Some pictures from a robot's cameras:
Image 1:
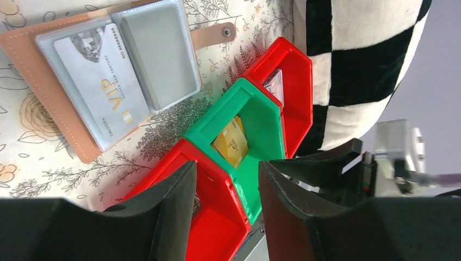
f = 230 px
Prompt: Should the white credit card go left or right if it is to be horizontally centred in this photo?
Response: Right.

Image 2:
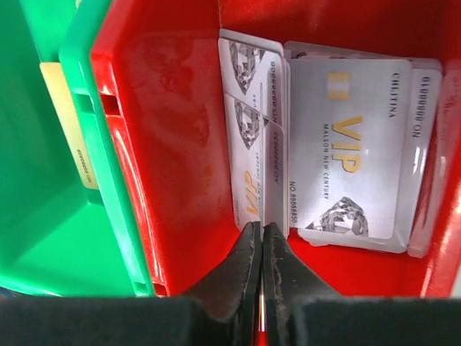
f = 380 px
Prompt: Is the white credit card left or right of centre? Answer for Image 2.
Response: Right.

